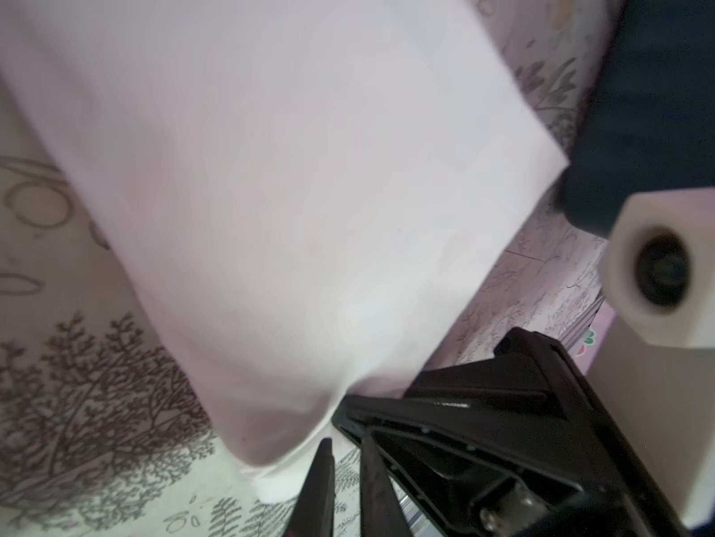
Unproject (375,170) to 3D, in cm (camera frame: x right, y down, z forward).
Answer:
(0.4, -2.1, 7.2)

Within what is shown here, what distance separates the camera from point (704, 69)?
5.01 inches

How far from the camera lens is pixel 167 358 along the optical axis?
7.1 cm

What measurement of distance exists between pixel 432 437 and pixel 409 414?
0.011 m

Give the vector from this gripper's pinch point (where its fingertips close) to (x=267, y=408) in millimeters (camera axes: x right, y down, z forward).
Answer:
(-26, -12, 4)

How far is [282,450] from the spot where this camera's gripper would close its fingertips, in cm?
2.9

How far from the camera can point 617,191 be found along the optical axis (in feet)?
0.527

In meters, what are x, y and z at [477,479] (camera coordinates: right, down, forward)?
(0.045, 0.074, 0.110)

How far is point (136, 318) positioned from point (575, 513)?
0.133m

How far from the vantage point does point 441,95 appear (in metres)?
0.081

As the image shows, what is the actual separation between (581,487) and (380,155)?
0.343 feet

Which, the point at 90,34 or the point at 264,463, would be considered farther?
the point at 264,463

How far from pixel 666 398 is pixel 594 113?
0.135 meters

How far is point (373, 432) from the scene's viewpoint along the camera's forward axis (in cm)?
10.9

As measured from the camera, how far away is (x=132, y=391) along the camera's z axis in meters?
0.068

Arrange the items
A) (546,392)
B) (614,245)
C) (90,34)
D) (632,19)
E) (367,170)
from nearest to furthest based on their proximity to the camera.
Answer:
(90,34) < (367,170) < (614,245) < (546,392) < (632,19)

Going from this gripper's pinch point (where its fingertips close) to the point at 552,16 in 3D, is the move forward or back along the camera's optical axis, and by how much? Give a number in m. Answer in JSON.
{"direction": "forward", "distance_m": 0.026}

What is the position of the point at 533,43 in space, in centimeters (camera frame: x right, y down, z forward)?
(6.4, -7.7, 11.5)

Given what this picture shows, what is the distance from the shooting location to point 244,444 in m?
0.095

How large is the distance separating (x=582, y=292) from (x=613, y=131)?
28.6 centimetres

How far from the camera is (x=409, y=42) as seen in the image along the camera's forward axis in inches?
2.61

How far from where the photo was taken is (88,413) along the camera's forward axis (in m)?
0.064

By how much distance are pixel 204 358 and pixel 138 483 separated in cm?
3.9

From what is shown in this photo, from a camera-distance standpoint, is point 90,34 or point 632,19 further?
point 632,19

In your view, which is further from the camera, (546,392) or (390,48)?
(546,392)

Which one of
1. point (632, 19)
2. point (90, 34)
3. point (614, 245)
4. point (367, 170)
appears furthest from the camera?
point (632, 19)

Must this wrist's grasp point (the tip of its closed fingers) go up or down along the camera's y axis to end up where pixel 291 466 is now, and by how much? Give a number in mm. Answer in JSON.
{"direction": "down", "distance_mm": 19}
